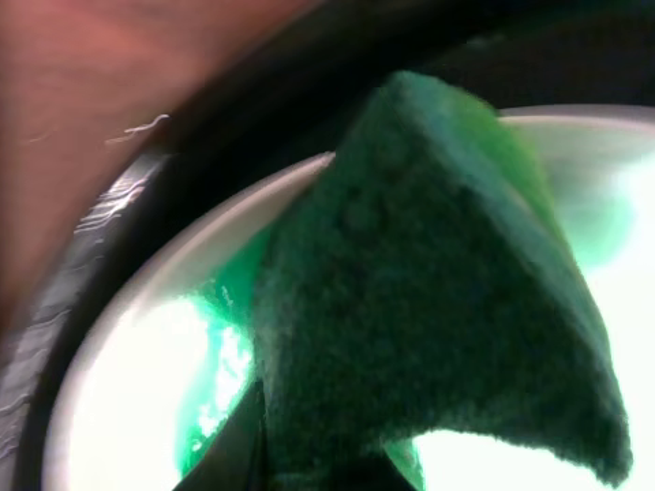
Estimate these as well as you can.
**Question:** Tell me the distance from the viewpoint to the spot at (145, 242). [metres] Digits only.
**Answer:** 0.098

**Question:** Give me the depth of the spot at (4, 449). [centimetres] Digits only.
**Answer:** 11.8

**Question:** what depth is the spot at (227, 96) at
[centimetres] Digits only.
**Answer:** 9.0

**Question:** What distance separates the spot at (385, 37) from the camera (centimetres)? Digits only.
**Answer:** 8.7

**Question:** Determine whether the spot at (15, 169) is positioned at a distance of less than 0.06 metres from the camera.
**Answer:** no

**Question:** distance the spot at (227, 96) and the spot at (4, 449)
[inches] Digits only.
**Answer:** 4.6

